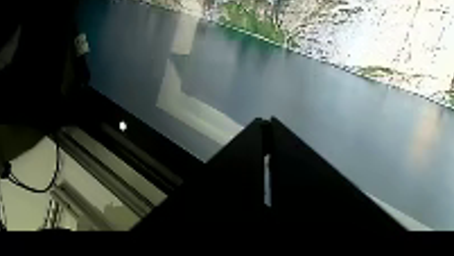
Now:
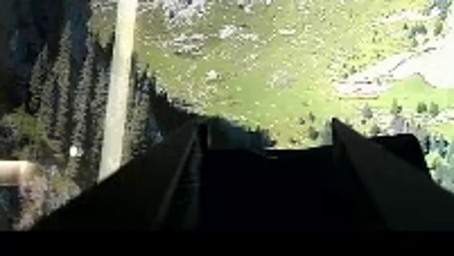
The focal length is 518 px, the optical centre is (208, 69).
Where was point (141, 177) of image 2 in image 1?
on the gripper
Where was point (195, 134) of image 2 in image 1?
on the gripper
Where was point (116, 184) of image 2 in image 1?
on the gripper
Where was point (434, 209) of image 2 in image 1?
on the gripper
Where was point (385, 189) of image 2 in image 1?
on the gripper
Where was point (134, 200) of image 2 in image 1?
on the gripper
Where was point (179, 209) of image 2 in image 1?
on the gripper
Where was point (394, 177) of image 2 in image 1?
on the gripper
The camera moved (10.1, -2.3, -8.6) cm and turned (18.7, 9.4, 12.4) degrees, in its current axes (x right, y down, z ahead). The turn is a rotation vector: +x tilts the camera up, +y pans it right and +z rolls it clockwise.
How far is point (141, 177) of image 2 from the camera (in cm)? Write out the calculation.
Match in image 1: it moves with the camera, so can't triangulate
Estimated depth ≈ 12.2 cm
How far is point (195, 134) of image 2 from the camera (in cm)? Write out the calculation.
Match in image 1: it moves with the camera, so can't triangulate
Estimated depth ≈ 15.2 cm
